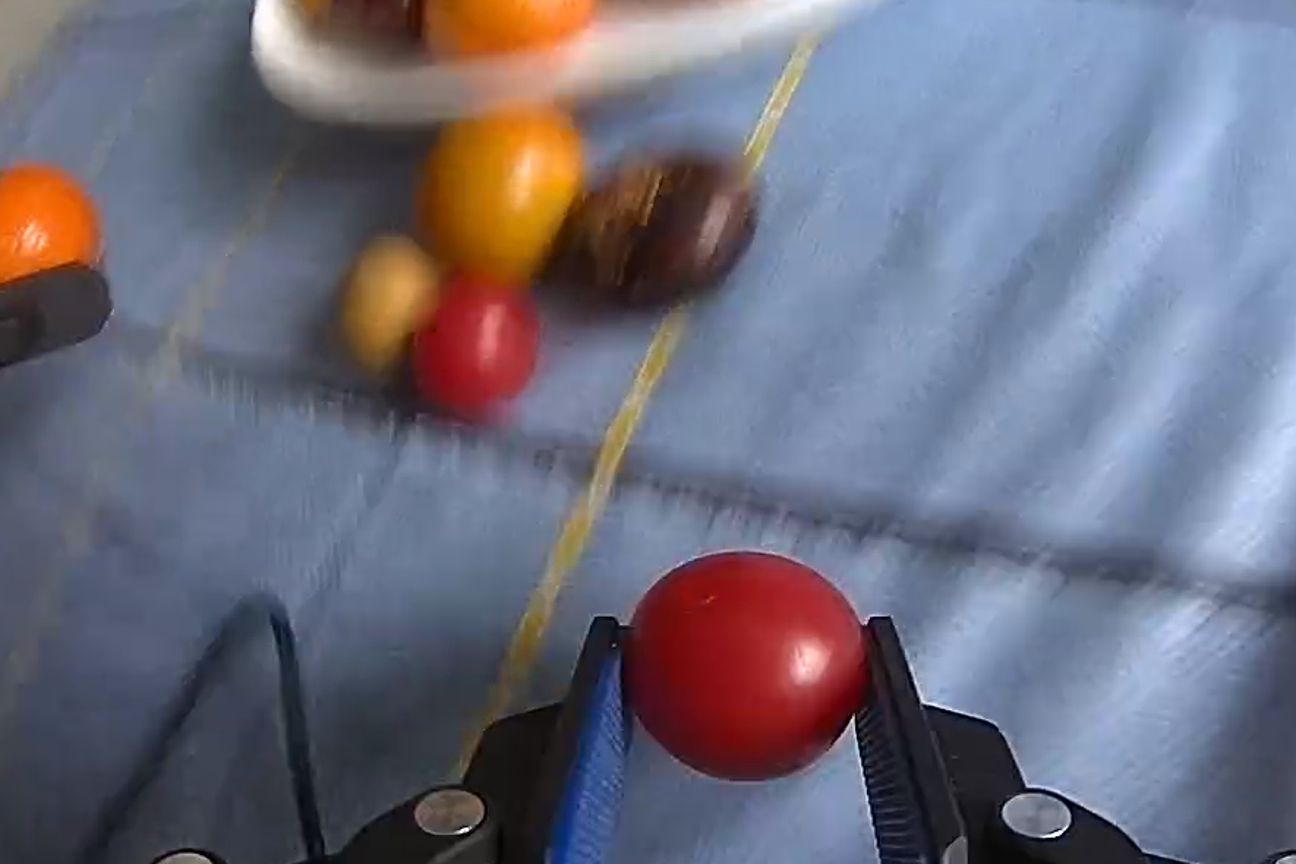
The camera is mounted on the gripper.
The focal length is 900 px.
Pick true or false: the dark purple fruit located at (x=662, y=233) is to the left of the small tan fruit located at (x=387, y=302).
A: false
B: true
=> A
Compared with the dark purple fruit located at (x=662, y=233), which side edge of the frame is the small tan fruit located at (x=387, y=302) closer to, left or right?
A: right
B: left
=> B
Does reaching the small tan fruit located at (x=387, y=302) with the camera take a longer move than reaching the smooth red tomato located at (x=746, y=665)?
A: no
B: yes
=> B
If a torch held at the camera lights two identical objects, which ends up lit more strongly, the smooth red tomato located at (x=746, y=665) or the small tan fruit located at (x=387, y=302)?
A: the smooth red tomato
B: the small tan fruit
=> A
